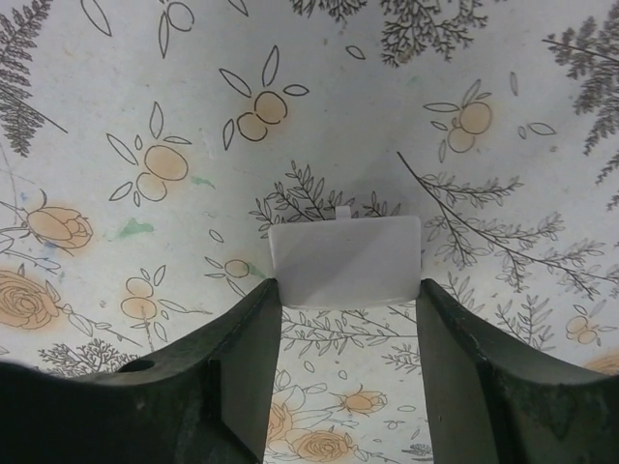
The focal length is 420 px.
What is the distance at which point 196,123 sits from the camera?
0.410 ft

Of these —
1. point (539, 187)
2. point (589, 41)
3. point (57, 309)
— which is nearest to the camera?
point (589, 41)

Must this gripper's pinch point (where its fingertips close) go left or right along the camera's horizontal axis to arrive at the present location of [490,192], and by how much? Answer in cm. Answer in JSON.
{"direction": "right", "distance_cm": 4.6}

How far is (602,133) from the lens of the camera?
4.84 inches

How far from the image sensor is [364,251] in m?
0.137

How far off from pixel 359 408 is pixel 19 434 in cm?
17.4

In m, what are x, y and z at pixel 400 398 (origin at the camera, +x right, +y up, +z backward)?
(0.042, -0.077, -0.188)

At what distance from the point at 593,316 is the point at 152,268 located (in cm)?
17.4

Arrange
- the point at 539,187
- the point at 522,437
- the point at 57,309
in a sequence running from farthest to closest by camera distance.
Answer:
1. the point at 57,309
2. the point at 539,187
3. the point at 522,437

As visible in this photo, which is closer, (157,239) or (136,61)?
(136,61)

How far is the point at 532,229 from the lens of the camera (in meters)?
0.141

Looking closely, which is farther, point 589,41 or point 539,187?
point 539,187

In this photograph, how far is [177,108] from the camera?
0.404 feet

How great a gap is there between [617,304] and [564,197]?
63 millimetres

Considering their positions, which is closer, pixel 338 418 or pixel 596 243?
pixel 596 243

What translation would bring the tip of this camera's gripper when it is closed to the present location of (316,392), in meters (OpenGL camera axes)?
(-0.011, -0.052, -0.038)

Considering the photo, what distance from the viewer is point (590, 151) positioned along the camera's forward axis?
0.413ft

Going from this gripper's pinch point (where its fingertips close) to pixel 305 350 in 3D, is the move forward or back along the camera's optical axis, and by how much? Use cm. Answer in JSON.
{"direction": "forward", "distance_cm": 2.4}

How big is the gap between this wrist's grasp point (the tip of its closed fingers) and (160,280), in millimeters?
67

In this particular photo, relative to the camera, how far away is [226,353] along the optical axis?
8.3 cm

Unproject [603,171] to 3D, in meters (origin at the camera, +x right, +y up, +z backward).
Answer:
(0.097, 0.020, -0.129)

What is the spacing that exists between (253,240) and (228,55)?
5.9 cm

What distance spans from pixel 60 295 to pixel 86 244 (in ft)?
0.088

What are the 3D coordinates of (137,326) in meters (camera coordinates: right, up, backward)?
(-0.065, -0.036, -0.166)

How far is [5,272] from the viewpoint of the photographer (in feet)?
0.504

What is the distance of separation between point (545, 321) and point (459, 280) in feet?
0.151

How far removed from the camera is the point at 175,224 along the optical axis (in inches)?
5.62
